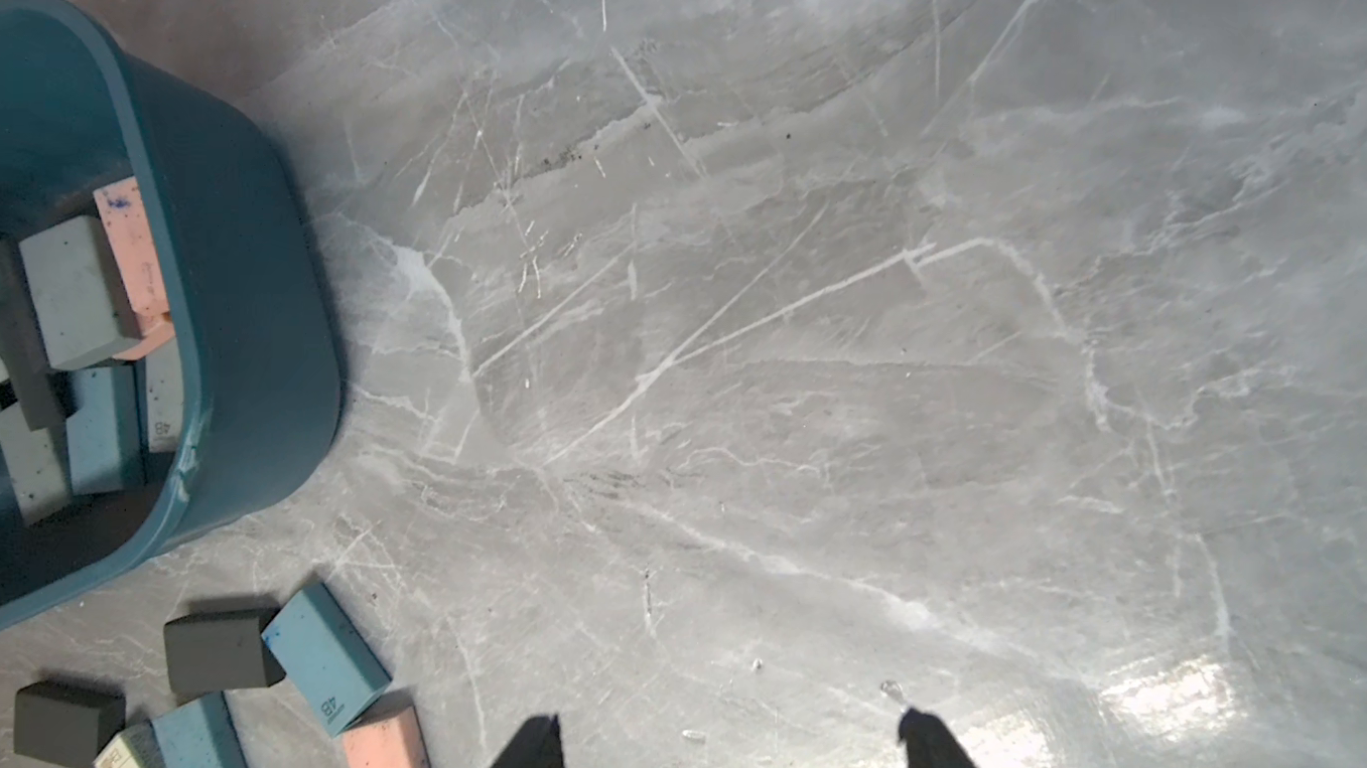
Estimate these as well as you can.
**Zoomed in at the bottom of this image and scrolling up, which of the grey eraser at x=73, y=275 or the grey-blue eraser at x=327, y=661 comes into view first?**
the grey-blue eraser

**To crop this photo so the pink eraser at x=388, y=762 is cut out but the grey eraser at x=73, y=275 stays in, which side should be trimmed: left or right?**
right

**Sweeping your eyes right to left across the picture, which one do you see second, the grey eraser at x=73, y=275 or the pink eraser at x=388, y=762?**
the grey eraser

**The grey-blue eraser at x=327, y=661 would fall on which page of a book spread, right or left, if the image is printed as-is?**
left

